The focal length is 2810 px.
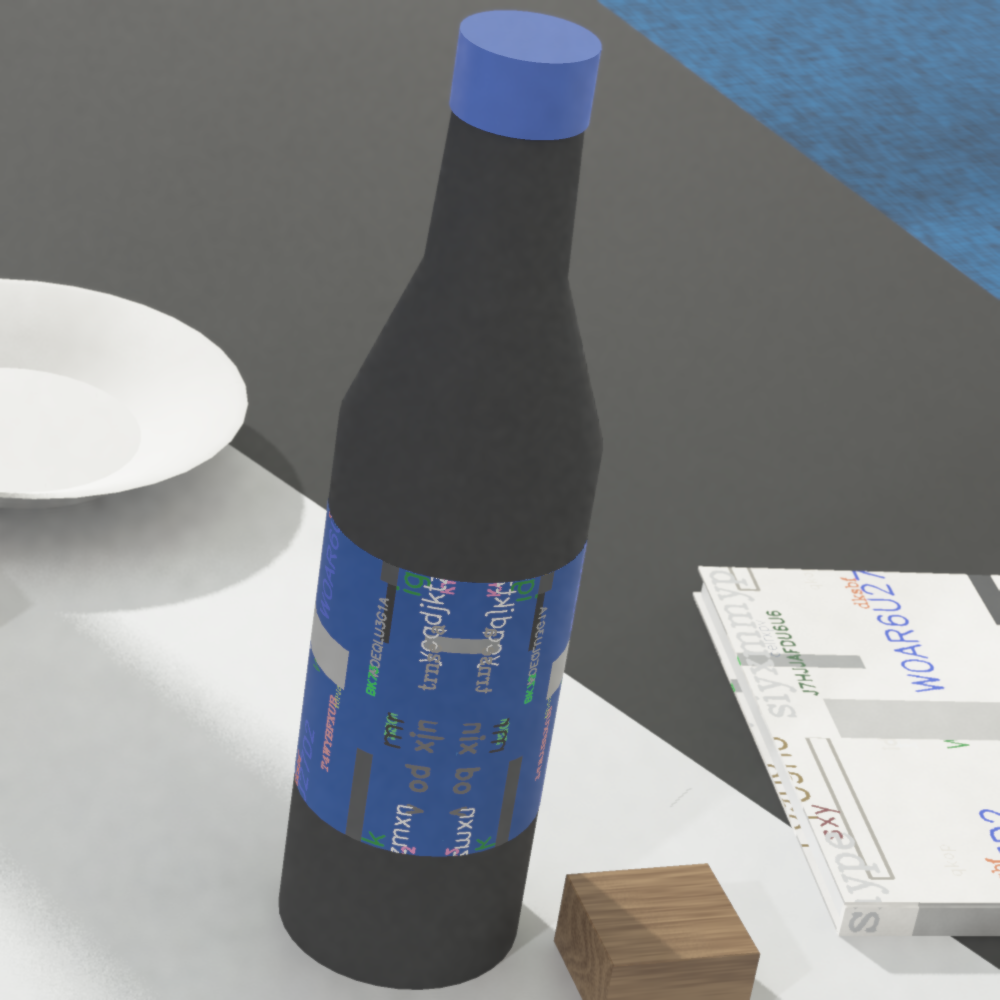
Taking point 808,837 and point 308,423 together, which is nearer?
point 808,837

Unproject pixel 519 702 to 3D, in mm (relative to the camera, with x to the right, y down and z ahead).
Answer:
(4, 46, 642)

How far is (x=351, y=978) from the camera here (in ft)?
2.21

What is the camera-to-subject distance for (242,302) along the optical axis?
38.90 inches

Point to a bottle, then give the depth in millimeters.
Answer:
(453, 545), 614 millimeters

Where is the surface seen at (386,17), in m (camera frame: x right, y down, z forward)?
(-0.051, -0.216, 1.260)

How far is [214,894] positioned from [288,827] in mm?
29

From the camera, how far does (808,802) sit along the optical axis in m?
0.75

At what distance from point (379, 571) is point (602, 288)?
0.43 metres

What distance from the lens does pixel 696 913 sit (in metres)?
0.68

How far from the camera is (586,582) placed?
2.800 ft

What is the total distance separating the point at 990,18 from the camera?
11.924 ft

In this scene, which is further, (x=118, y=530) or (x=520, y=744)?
(x=118, y=530)

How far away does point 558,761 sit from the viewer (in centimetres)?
76.8

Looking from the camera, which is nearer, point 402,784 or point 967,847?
point 402,784

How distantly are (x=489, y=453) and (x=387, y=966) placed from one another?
140 millimetres

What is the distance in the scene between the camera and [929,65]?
3.44 meters

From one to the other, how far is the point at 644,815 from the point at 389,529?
0.547 feet
